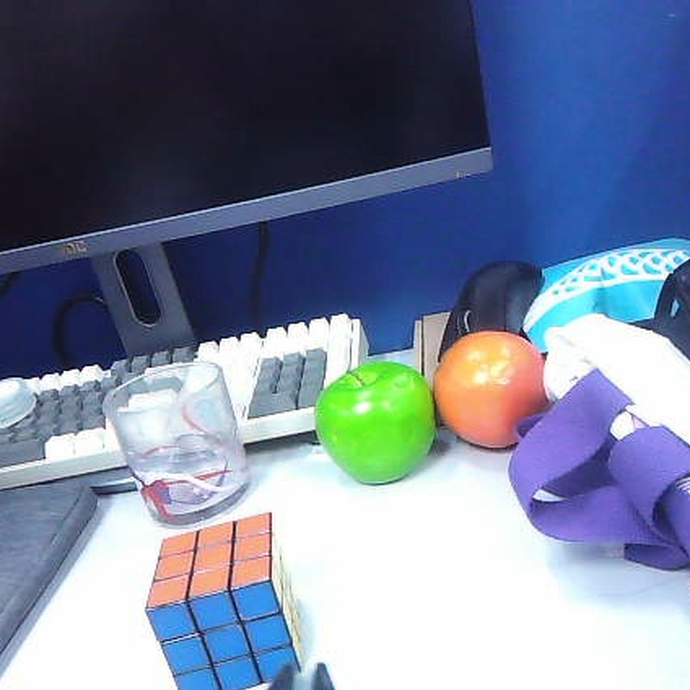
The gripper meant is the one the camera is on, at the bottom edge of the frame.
> The green apple closer than 20cm to the fingertips? Write 1 for yes and 0 for no.
0
